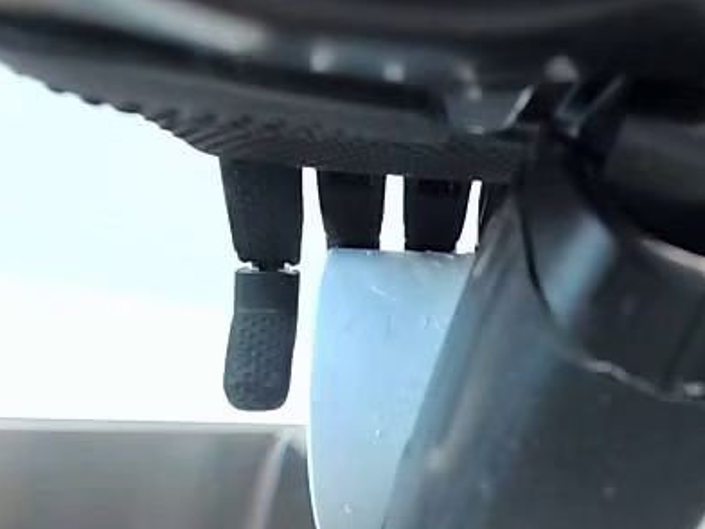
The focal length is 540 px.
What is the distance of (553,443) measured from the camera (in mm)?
50

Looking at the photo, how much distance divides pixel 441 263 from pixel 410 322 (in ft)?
0.056

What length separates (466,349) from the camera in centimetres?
5.8

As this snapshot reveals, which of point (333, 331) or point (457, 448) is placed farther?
point (333, 331)

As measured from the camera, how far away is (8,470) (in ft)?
1.149

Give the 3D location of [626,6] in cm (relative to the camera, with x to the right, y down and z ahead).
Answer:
(2.2, -2.1, 4.3)

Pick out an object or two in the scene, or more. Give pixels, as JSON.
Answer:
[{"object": "cup", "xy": [369, 396]}]

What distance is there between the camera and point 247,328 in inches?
5.43

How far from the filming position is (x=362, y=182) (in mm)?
128

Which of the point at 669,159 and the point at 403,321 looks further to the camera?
the point at 403,321

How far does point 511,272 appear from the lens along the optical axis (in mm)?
53

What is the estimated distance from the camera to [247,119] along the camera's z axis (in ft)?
0.235

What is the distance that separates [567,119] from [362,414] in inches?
2.46

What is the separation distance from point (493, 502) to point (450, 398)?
12 millimetres

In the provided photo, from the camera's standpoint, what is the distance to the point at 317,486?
97 millimetres

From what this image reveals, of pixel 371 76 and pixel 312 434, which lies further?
pixel 312 434

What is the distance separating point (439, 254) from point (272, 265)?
47 mm

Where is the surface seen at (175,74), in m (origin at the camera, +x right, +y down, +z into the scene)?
(-0.017, -0.018, 0.059)
